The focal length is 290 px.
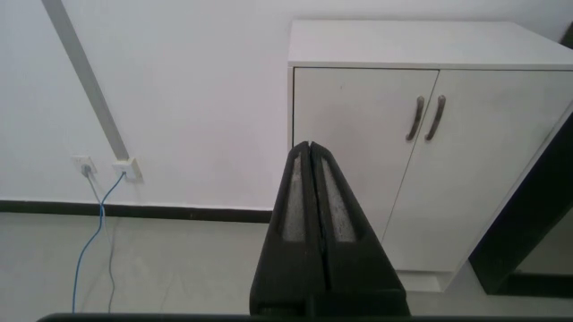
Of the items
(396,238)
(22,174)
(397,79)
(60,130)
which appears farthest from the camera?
(22,174)

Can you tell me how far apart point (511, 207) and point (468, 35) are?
580mm

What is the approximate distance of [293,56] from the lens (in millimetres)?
546

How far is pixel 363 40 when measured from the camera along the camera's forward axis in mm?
626

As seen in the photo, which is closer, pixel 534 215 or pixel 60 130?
pixel 534 215

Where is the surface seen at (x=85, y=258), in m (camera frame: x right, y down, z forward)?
(-0.824, 0.385, 1.199)

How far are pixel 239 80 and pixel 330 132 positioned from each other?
1.298 feet

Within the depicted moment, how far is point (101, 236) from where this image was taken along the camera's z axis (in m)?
1.268

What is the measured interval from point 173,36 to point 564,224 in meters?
1.225

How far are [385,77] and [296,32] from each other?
25.3cm

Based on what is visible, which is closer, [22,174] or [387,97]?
[387,97]

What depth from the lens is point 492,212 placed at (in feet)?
2.549

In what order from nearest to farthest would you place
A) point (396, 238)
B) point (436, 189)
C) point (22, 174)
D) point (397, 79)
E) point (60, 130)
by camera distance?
1. point (397, 79)
2. point (436, 189)
3. point (396, 238)
4. point (60, 130)
5. point (22, 174)

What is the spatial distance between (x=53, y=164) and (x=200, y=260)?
70.2cm

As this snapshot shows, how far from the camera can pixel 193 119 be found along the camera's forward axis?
98.8cm

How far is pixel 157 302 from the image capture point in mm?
1066

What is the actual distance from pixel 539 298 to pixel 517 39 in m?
0.991

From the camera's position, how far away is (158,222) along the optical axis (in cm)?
131.6

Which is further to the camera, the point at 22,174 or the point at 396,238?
the point at 22,174

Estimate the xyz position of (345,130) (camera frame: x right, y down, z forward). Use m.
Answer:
(0.129, -0.075, 0.630)

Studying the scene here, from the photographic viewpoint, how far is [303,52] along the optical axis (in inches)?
22.31

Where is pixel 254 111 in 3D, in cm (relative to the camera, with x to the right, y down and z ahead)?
(-9.9, -17.4, 95.7)

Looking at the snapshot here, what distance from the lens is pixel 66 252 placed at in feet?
3.989
